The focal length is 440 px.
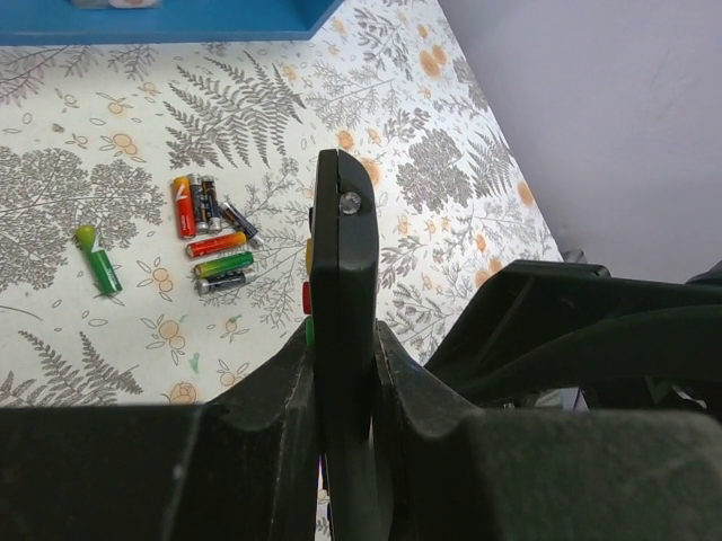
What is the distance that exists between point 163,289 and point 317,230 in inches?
9.15

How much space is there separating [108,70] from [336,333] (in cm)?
31.0

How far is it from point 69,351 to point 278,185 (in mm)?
197

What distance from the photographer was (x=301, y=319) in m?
0.350

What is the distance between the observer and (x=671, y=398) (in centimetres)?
16.7

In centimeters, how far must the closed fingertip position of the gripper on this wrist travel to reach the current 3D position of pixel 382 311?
26.2

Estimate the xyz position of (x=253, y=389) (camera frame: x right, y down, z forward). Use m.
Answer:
(-0.019, 0.022, 0.085)

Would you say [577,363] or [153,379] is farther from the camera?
[153,379]

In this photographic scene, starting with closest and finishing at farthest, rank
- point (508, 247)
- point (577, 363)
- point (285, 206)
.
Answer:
1. point (577, 363)
2. point (285, 206)
3. point (508, 247)

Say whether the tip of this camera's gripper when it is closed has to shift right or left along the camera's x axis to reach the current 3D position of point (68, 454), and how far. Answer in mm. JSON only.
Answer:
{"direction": "left", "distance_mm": 19}

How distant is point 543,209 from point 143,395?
669 millimetres

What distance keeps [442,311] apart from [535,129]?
1.306 feet

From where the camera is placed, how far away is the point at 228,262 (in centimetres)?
31.2

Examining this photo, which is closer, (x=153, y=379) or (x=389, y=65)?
(x=153, y=379)

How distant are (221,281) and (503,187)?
1.513ft

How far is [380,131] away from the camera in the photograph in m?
0.480

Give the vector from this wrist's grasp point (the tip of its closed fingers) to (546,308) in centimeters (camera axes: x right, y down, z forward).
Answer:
(7.5, -0.5, 1.9)

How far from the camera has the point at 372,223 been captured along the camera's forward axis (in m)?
0.090

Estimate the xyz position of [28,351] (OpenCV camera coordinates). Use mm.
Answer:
(-173, 41, 233)

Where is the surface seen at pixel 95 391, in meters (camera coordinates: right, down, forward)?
(-0.145, 0.066, 0.248)

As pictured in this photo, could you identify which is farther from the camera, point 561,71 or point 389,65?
point 561,71

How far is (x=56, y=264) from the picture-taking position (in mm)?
252

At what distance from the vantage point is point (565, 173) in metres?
0.689

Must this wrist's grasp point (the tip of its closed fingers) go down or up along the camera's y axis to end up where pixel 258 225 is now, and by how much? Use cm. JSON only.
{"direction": "up", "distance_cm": 5.6}

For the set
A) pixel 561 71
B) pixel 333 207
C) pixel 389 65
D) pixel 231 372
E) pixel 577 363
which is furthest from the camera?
pixel 561 71

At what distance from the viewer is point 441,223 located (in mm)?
506

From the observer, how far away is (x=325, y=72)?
1.466 feet
